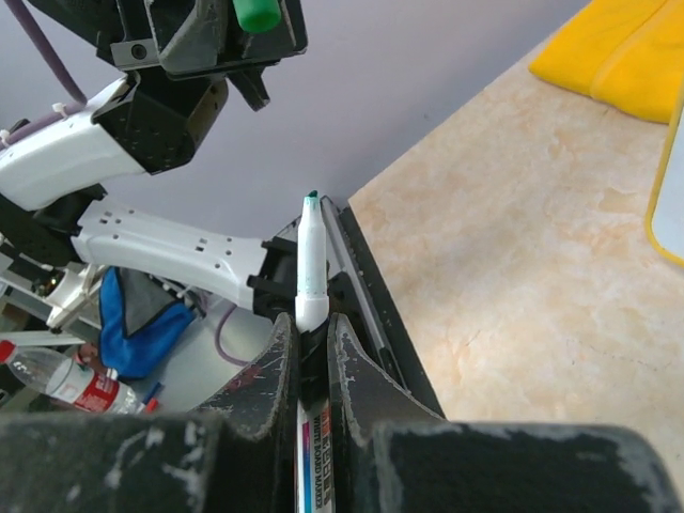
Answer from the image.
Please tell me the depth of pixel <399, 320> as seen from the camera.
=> 54 centimetres
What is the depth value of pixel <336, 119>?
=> 73 centimetres
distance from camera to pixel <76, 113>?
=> 36 centimetres
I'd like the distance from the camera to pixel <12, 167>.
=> 40 centimetres
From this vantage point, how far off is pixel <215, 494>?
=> 3 centimetres
